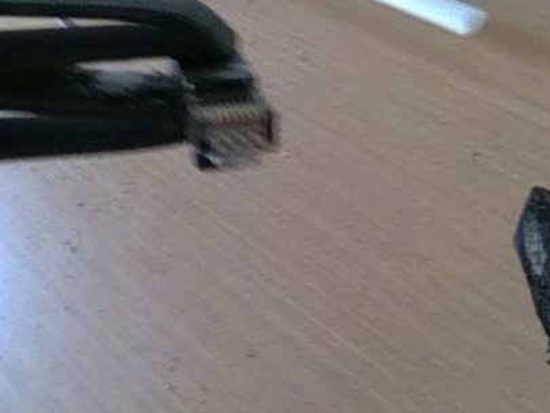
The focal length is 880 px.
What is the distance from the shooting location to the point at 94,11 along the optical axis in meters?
0.143

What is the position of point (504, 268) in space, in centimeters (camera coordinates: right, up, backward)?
(9.6, -2.7, -39.5)

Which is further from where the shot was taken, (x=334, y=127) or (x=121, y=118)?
(x=334, y=127)

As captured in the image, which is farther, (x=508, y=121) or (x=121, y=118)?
(x=508, y=121)

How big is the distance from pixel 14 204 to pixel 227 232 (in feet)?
0.486

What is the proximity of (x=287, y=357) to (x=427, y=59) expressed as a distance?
171 mm

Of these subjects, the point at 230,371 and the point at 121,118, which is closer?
the point at 121,118

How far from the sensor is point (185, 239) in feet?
1.503

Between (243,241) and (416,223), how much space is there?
0.277 feet

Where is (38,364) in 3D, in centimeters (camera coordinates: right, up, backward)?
(-12.5, -8.4, -44.9)

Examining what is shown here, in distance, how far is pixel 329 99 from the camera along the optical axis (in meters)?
0.473

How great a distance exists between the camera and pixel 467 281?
39.7 centimetres

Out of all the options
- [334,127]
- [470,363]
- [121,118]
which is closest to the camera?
[121,118]

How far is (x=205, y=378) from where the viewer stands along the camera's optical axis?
0.413m

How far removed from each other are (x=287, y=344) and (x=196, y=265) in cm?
6.9

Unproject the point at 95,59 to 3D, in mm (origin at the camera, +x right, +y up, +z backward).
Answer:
(-30, 25, -146)

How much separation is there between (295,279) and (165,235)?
81mm

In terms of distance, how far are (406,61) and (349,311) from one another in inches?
5.55

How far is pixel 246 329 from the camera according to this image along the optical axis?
0.419 m

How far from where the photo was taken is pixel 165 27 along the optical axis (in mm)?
144

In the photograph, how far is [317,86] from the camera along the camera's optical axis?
481 millimetres

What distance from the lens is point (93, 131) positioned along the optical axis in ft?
0.487

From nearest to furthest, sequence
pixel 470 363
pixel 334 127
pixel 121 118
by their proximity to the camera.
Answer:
pixel 121 118
pixel 470 363
pixel 334 127
